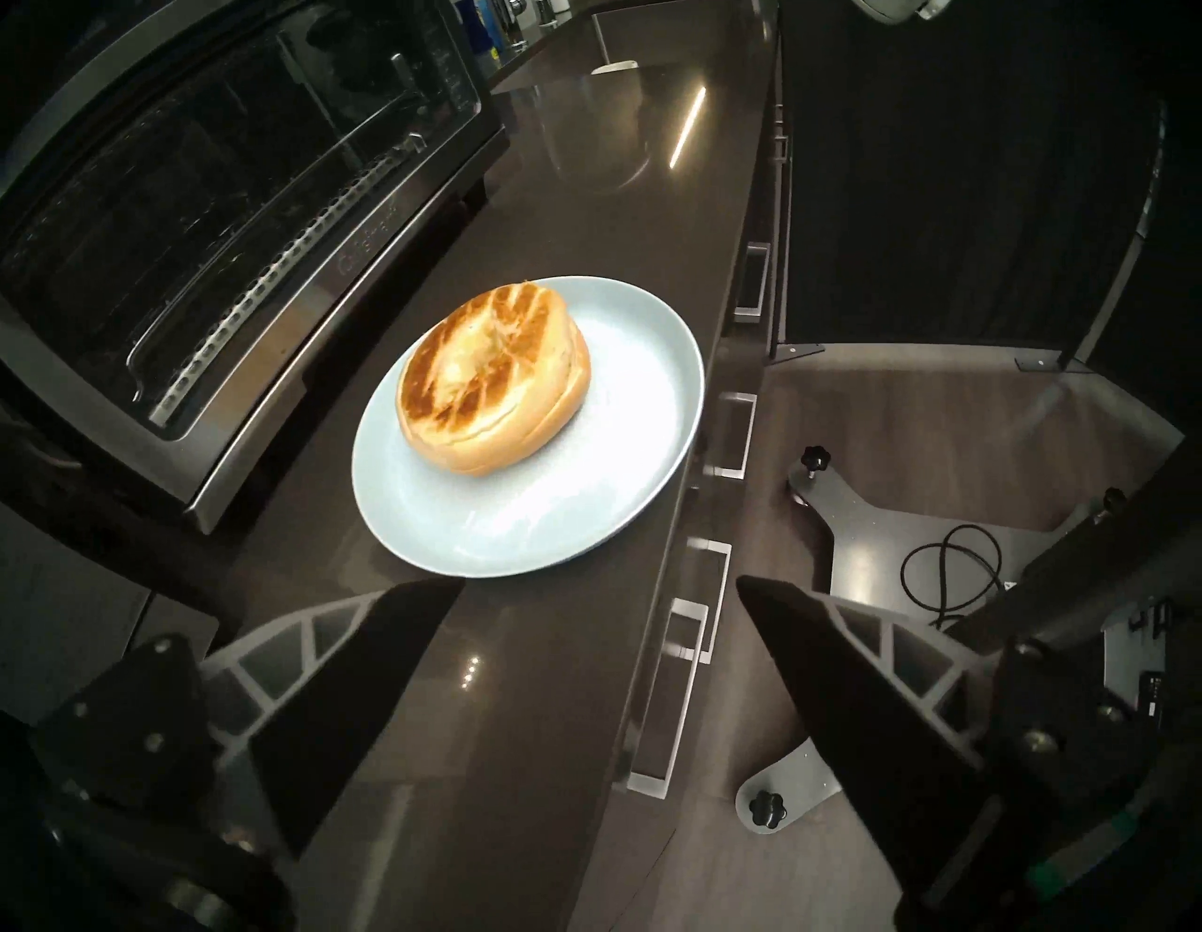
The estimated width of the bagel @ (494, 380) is 3.8 inches.
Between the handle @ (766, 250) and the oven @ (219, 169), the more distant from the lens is the handle.
